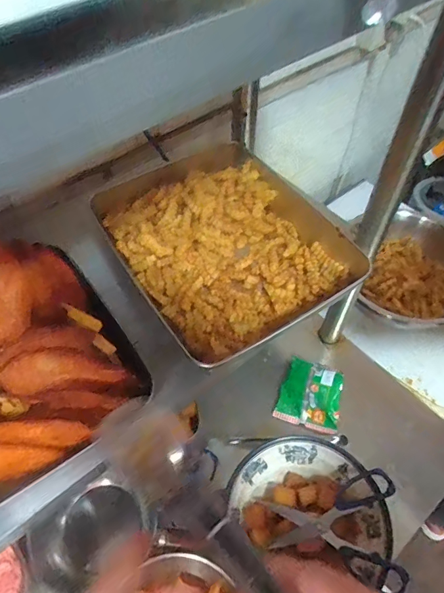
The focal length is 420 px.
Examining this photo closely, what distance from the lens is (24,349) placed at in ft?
1.29

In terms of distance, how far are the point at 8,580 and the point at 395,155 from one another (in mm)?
685

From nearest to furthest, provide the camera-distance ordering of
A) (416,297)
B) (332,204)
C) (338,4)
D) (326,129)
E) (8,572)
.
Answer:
(338,4) < (8,572) < (416,297) < (326,129) < (332,204)

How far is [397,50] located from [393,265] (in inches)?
16.43

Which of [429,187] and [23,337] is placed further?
[429,187]

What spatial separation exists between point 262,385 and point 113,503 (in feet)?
1.04

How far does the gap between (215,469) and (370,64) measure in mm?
853

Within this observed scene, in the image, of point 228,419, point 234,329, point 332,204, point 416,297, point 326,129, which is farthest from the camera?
point 332,204

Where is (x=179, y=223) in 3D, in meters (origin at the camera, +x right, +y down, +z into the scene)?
(-0.055, -0.094, 0.540)

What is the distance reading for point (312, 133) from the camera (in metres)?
1.02

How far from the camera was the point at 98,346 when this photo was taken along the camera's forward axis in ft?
1.35

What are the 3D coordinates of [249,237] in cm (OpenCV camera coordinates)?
(3.7, -8.0, 57.0)

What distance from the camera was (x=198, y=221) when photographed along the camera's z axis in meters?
0.55

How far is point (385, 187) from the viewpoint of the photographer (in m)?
0.49

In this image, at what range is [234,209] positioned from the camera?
56.0 centimetres

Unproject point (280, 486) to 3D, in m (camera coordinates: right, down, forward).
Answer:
(0.082, 0.266, 0.582)

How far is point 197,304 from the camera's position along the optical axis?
1.624ft

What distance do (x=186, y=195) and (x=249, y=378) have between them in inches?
14.18

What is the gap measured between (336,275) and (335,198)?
0.68 meters

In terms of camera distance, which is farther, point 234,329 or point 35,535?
point 35,535

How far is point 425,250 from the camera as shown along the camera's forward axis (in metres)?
0.92

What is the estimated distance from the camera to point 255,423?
73.8 cm
